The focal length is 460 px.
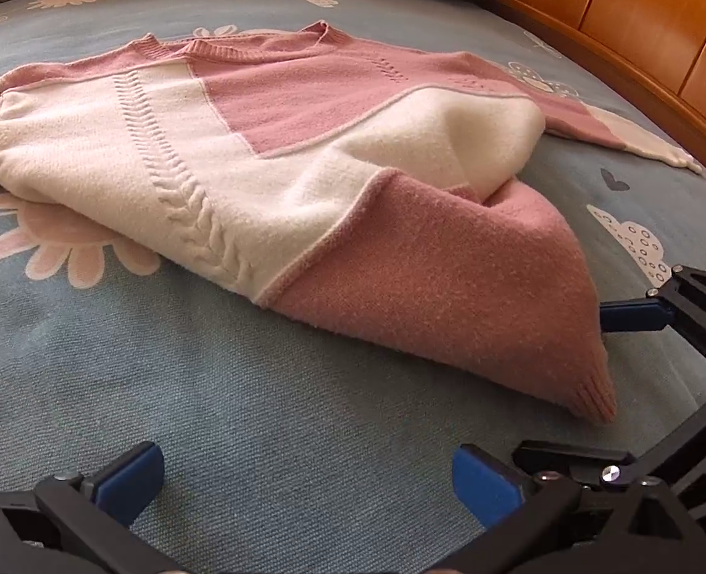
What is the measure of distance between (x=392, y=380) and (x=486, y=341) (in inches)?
1.71

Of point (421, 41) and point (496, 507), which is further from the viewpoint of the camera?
point (421, 41)

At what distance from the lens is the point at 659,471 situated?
130 mm

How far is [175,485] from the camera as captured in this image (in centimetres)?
13.9

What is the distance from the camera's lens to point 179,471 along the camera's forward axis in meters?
0.14

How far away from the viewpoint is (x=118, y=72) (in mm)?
327

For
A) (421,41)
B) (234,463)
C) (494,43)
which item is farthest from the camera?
(494,43)

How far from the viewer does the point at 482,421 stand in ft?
0.61

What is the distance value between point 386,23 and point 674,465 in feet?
2.12

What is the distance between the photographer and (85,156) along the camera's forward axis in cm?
21.5

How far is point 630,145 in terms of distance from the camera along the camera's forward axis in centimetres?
47.0

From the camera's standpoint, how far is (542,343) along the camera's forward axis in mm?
172

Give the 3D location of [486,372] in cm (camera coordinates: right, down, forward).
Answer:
(5.6, 3.4, 18.4)

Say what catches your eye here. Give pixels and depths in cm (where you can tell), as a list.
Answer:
- blue flowered bed sheet (191, 386): 16.6 cm
- orange wooden headboard (684, 47)

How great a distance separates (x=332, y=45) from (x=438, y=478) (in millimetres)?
431

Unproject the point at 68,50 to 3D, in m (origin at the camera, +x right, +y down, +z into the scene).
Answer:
(-0.287, -0.261, 0.369)

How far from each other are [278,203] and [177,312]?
0.211ft

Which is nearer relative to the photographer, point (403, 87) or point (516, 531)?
point (516, 531)
